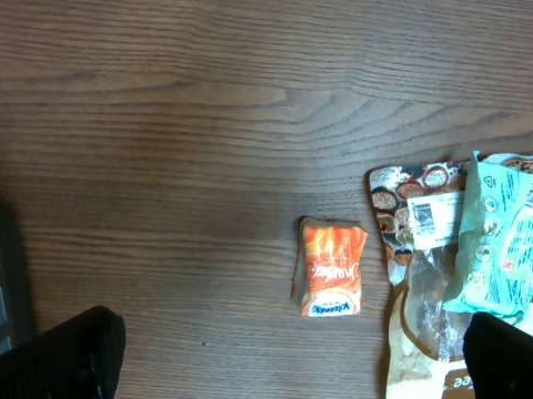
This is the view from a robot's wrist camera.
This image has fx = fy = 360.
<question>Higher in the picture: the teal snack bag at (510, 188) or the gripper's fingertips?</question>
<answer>the teal snack bag at (510, 188)</answer>
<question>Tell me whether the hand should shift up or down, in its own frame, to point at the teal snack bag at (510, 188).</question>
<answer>down</answer>
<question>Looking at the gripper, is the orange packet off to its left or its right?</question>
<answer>right</answer>
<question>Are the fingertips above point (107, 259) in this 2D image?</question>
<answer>no</answer>
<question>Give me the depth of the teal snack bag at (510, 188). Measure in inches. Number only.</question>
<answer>10.3</answer>
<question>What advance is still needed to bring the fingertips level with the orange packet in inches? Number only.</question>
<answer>6.4</answer>
